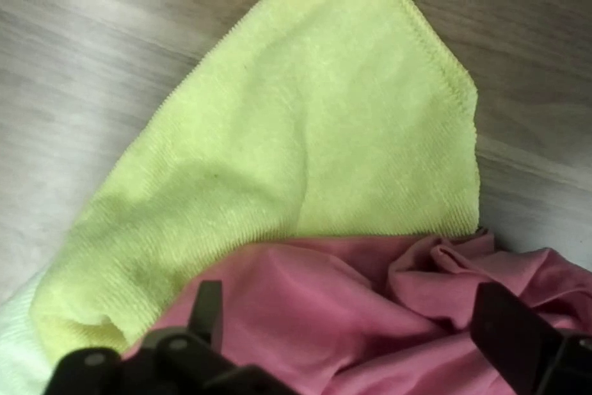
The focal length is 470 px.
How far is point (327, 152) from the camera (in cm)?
23.4
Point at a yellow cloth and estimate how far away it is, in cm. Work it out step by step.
Location: (308, 139)
Edge pixels: (84, 211), (471, 81)
Apparent size = sqrt((471 - 84)**2 + (211 - 81)**2) = 408 px
True size ~ 20.0 cm
Distance = focal length * true size / apparent size = 470 * 20.0 / 408 = 23.0 cm
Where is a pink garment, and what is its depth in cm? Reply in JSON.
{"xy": [348, 312], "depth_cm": 21.5}
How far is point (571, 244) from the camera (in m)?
0.256
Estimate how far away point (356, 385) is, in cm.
20.2
